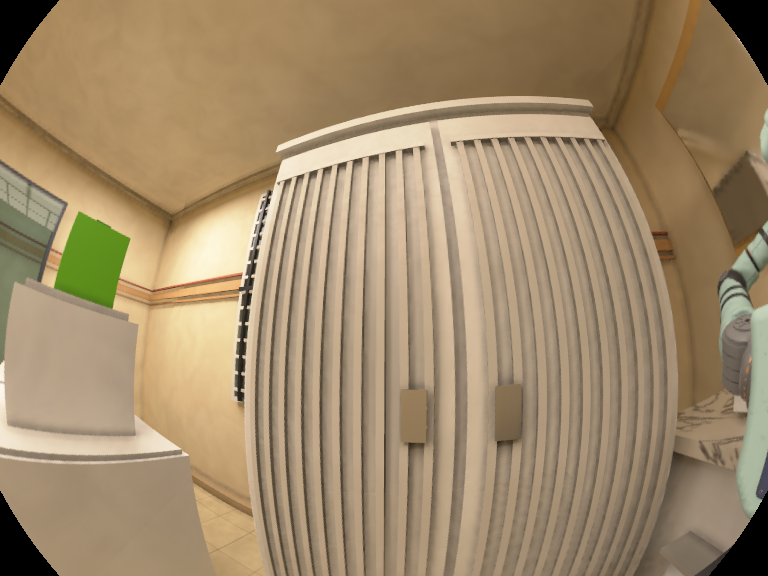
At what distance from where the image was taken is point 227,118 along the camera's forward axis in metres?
1.540

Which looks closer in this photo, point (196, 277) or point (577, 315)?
point (577, 315)

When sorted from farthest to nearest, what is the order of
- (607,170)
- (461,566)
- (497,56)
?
(497,56) → (607,170) → (461,566)

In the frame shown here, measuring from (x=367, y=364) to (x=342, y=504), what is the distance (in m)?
0.421

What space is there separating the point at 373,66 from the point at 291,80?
1.883 ft

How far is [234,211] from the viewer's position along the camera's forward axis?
7.358 feet

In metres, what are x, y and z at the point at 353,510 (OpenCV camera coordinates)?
(-0.084, 0.615, 0.536)

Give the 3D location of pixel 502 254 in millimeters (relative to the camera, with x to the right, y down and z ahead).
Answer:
(302, -85, 616)

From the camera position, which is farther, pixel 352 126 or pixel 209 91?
pixel 209 91

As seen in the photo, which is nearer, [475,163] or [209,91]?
[475,163]

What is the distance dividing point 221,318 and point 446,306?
1.966 m

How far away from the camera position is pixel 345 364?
671 millimetres

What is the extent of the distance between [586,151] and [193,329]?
9.685 ft

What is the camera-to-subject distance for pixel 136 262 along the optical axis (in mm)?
2221

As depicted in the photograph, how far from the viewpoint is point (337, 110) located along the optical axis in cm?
163.9

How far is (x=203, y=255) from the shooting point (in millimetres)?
2217

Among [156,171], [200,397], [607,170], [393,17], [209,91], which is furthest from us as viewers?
[156,171]

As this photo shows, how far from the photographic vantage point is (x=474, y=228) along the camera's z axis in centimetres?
65.8

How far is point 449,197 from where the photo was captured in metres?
0.751

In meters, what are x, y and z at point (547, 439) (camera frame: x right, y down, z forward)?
(0.391, 0.362, 0.466)

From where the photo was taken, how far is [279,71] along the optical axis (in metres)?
1.241

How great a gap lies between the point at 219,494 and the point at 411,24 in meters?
3.531

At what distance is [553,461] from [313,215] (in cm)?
100.8
